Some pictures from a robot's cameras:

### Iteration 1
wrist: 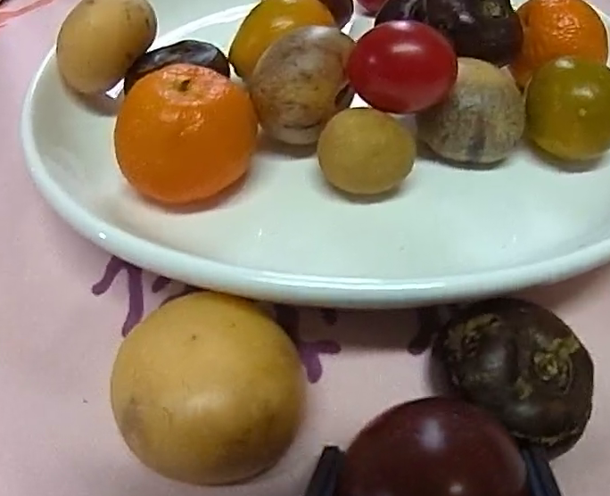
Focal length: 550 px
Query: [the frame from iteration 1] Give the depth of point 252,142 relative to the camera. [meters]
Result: 0.168

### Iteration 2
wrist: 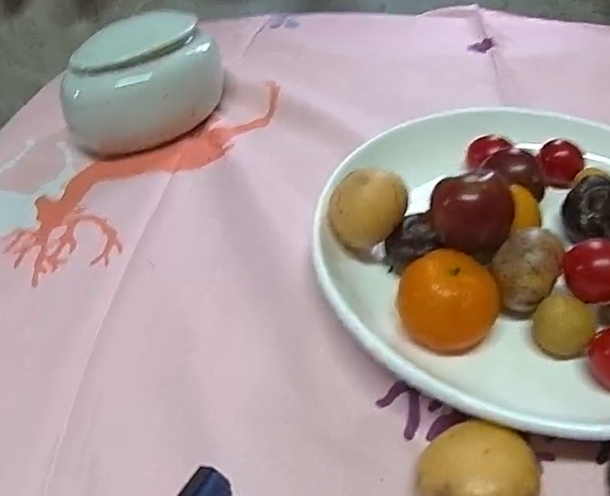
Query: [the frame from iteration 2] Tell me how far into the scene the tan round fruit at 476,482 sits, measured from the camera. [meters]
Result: 0.166
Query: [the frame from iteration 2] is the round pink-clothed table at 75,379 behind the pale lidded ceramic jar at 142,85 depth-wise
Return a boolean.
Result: False
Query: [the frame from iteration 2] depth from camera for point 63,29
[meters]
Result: 1.063
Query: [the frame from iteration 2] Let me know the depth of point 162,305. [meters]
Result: 0.286
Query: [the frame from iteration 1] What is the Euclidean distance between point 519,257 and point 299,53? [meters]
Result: 0.092
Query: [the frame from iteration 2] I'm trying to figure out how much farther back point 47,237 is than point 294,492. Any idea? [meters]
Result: 0.144
